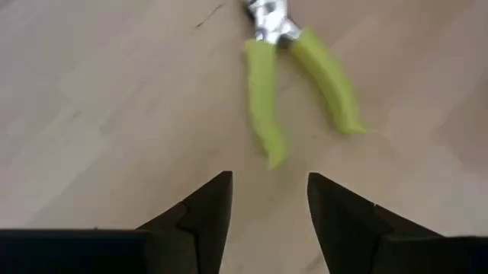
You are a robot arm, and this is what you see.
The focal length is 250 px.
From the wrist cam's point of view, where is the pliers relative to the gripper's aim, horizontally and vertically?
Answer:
right 8mm and up 67mm
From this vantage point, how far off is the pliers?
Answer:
150mm
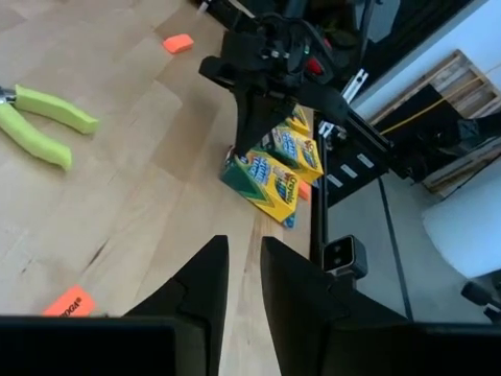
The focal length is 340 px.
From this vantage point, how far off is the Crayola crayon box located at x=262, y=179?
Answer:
416mm
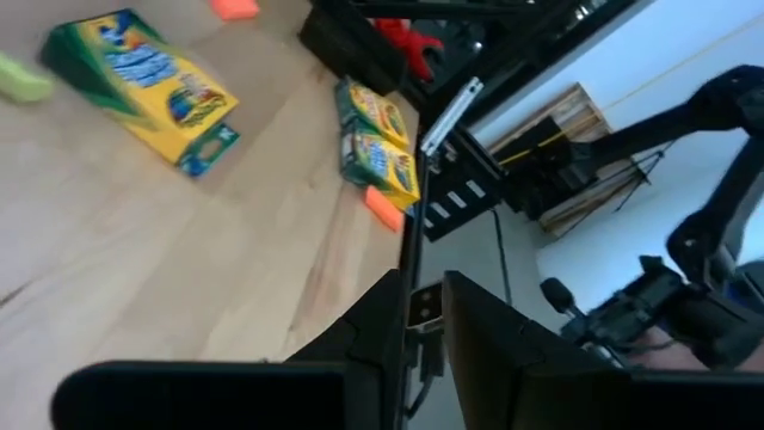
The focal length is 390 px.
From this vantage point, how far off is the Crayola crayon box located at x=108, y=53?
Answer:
249mm
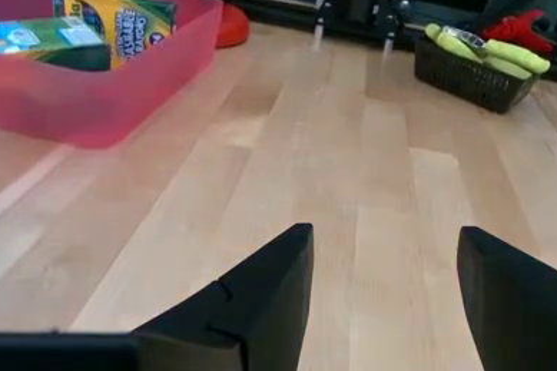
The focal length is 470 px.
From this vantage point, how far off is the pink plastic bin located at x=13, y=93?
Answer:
334mm
